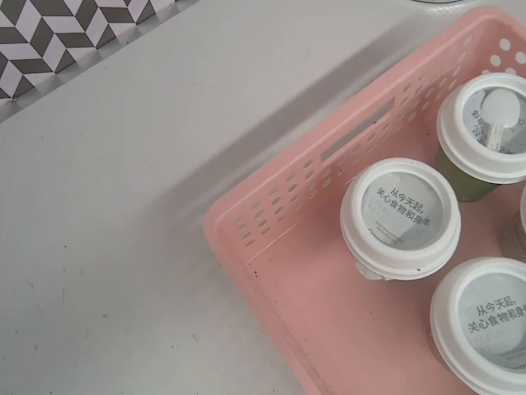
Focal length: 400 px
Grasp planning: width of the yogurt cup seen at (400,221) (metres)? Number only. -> 0.069
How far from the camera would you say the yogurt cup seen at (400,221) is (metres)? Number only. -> 0.245
